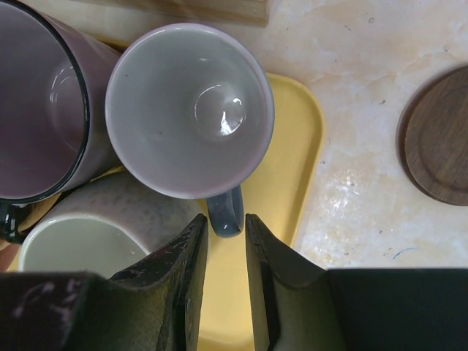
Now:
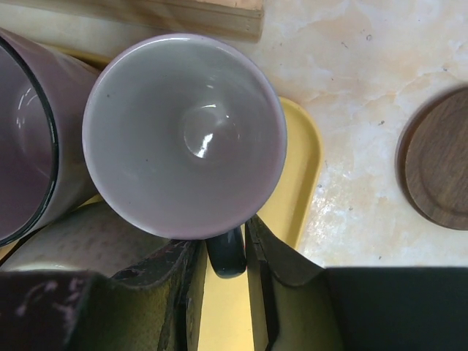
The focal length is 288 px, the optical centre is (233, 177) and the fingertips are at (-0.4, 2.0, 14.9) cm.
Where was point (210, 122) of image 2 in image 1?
[219, 100]
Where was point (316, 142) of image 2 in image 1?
[320, 120]
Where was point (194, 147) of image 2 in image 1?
[203, 122]
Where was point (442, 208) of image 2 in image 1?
[441, 183]
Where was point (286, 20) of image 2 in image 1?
[292, 5]
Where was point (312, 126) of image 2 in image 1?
[316, 105]
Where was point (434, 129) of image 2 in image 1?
[433, 108]
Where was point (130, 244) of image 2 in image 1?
[150, 204]
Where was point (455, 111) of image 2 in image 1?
[454, 90]
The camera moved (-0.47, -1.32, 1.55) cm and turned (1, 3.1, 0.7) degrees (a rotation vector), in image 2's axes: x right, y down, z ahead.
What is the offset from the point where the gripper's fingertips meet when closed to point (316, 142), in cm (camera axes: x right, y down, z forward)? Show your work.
Same point in image 1: (320, 120)
Lens distortion: small
Without the rotation = (320, 120) rotated by (-1, -3.1, -0.7) degrees = (302, 125)
Shift in y = 125 - 142 = -17 px
Pixels from centre = 125 - 177 = -52 px
Depth = (focal length * move down - pixels from centre * move ahead) / shift = (288 * (-1.32) - (-52) * 1.55) / (-17) = (-380.16 - (-80.6)) / (-17) = -299.56 / (-17) = 17.6 cm
Right of the camera = (x - centre x) * depth / focal length = (316 - 233) * 17.6 / 288 = 5.1 cm
Down from the camera = (y - centre y) * depth / focal length = (142 - 177) * 17.6 / 288 = -2.1 cm
From the fingertips = (right, down, depth) - fingertips = (5.1, -2.1, 17.6) - (-0.4, 2.0, 14.9) = (5.5, -4.1, 2.7) cm
Would the fingertips close on that exact spot? no
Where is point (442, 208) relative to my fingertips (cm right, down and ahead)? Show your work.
Same point in image 1: (441, 183)
Lens distortion: small
Without the rotation = (441, 183) rotated by (-1, -3.1, -0.7) degrees = (418, 185)
Shift in x = 418 - 442 = -24 px
Pixels from centre = 418 - 233 = 185 px
Depth = (focal length * move right - pixels from centre * move ahead) / shift = (288 * (-0.47) - 185 * 1.55) / (-24) = (-135.36 - 286.75) / (-24) = -422.11 / (-24) = 17.6 cm
Right of the camera ~ 13.0 cm
Down from the camera ~ 1.9 cm
From the fingertips = (right, down, depth) - fingertips = (13.0, 1.9, 17.6) - (-0.4, 2.0, 14.9) = (13.4, -0.1, 2.7) cm
Would the fingertips close on that exact spot? no
